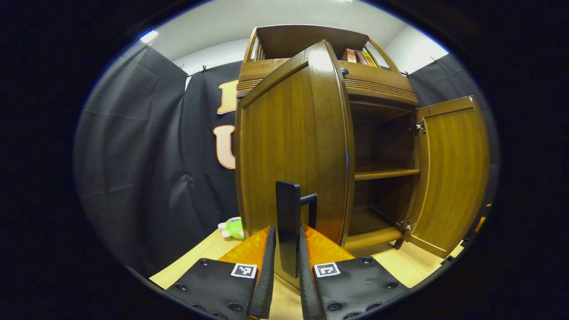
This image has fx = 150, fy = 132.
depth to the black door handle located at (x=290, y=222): 0.112 metres
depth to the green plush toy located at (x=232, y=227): 0.568 metres
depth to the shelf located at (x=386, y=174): 0.308 metres
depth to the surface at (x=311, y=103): 0.149 metres
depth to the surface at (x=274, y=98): 0.218 metres
